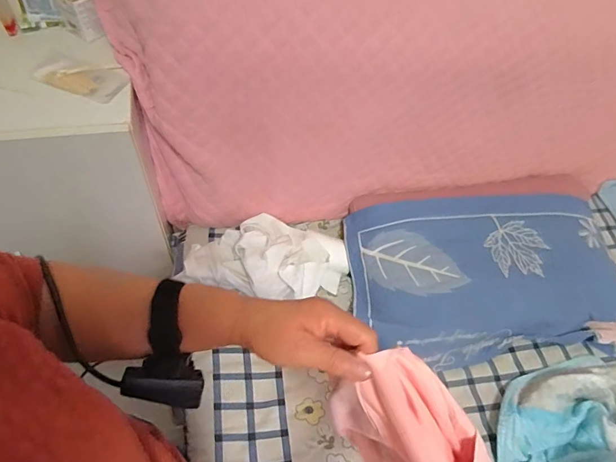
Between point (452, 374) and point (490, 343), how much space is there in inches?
4.96

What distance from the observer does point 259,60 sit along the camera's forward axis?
69.7 centimetres

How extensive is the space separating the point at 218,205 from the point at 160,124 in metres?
0.235

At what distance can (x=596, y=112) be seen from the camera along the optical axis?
0.992m

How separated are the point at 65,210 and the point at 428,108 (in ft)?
2.491

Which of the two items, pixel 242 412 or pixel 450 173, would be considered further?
pixel 450 173

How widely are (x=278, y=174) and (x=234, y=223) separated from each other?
0.178m

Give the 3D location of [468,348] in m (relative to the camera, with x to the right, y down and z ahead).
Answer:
(0.369, 0.271, 0.951)

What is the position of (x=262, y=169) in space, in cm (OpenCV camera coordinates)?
(-10.1, -13.5, 89.0)

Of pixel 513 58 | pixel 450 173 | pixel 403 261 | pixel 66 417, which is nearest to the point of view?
pixel 66 417

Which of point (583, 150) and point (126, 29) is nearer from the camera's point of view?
point (126, 29)

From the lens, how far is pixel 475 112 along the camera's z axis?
0.915 metres

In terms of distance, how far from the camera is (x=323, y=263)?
3.141 ft

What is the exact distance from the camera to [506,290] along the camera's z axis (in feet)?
3.155

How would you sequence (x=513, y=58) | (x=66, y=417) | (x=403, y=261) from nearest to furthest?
(x=66, y=417) → (x=513, y=58) → (x=403, y=261)

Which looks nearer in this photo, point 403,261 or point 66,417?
point 66,417

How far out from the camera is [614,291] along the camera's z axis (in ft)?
3.379

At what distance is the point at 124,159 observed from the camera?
708 millimetres

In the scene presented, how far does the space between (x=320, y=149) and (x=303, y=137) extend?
0.054 metres

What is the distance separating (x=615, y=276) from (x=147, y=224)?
1.132 m

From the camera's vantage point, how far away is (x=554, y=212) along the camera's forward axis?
106.5 cm

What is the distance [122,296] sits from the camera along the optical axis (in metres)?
0.347

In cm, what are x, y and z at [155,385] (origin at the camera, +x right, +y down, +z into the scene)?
(-13.1, 13.2, 34.4)
